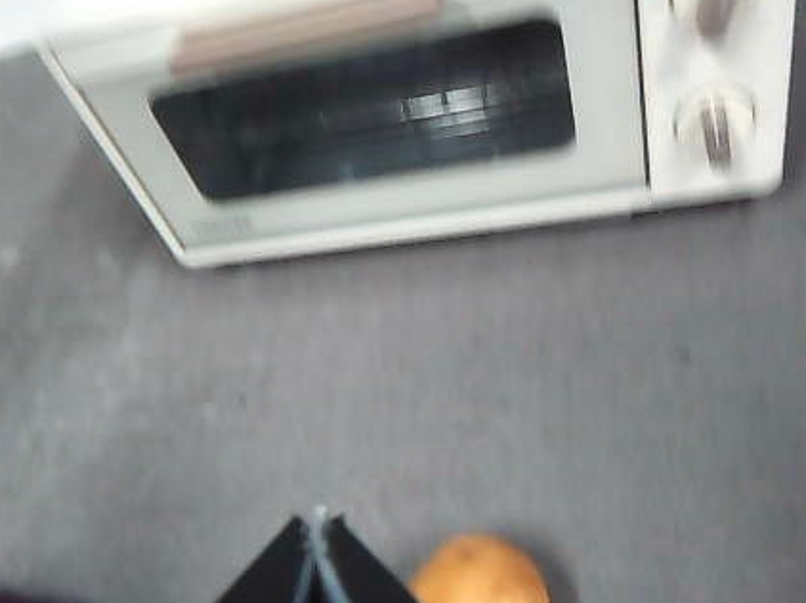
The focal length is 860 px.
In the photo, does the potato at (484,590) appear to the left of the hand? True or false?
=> False
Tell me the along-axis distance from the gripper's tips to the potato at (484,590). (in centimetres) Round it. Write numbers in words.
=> Eighteen centimetres
